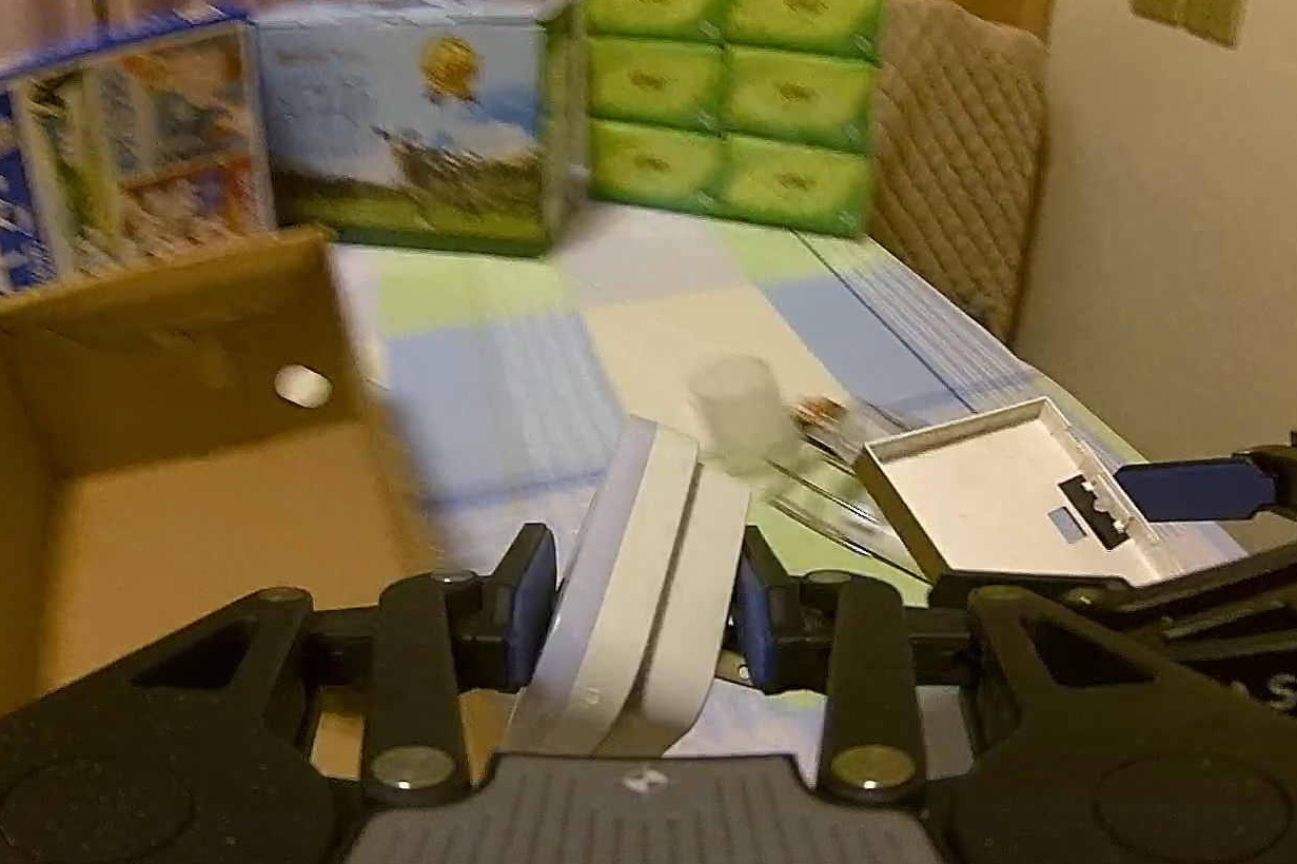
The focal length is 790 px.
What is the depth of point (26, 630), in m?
0.28
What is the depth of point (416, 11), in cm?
56.6
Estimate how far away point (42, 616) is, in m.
0.30
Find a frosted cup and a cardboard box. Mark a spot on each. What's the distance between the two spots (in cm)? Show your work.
Frosted cup: at (737, 393), depth ≈ 48.8 cm
Cardboard box: at (111, 470), depth ≈ 39.5 cm
Gap in the image plane ≈ 38.4 cm
Depth gap = 48.8 - 39.5 = 9.3 cm
Total distance = sqrt(gap in the image plane^2 + depth gap^2) = sqrt(38.4^2 + 9.3^2) = 39.5 cm
